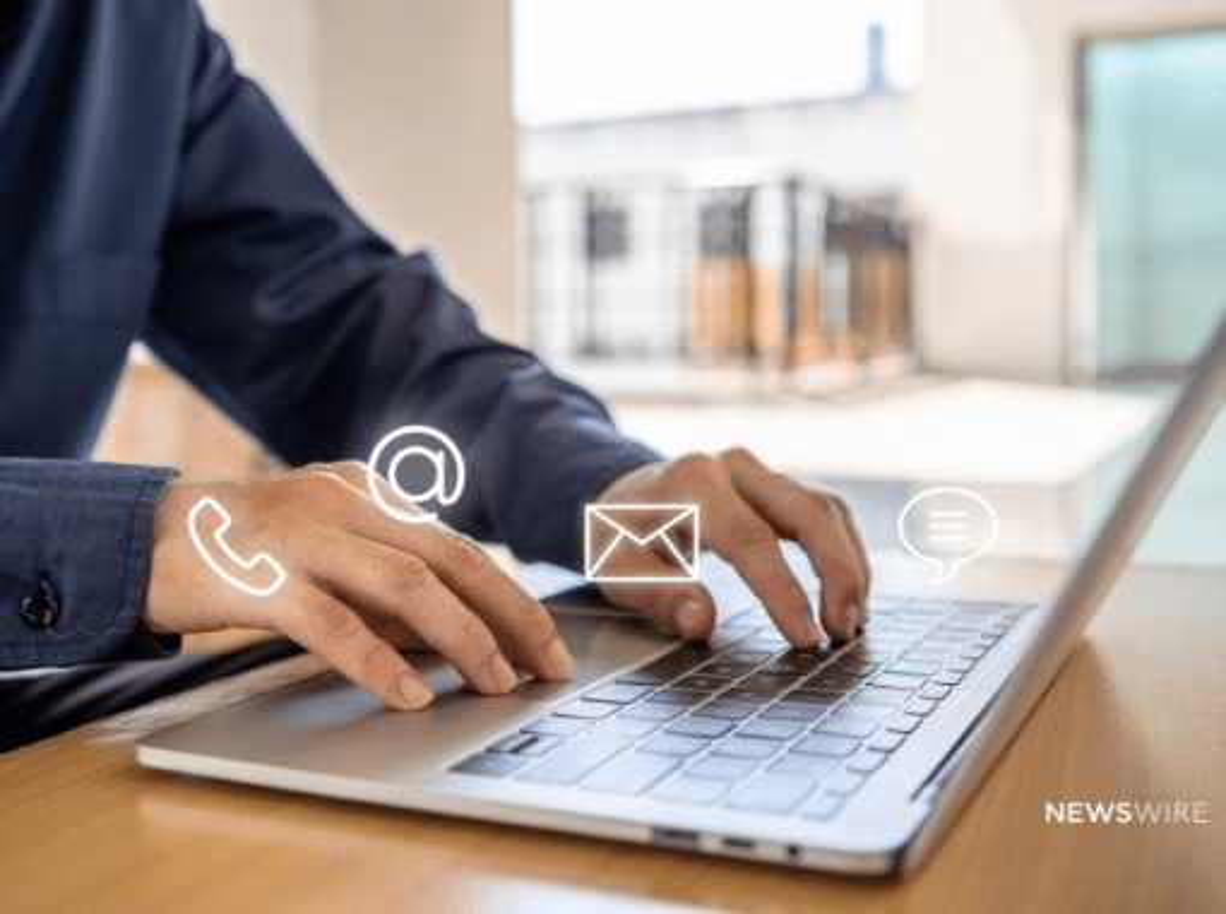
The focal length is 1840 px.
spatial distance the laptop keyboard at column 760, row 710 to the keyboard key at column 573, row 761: 7 centimeters.
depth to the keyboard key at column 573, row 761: 51 centimeters.
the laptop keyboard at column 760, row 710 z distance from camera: 56 centimeters.
